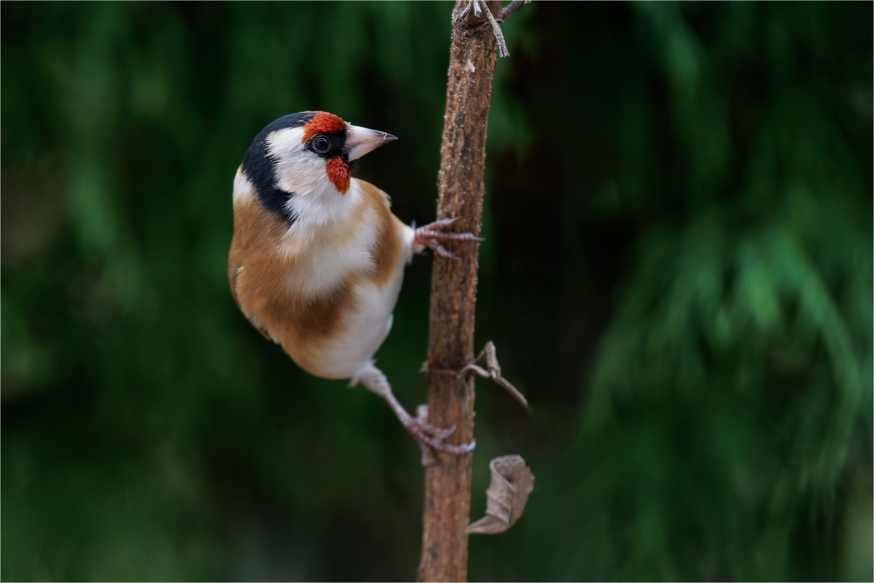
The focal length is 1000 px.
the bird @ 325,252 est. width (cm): 5
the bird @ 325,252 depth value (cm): 20
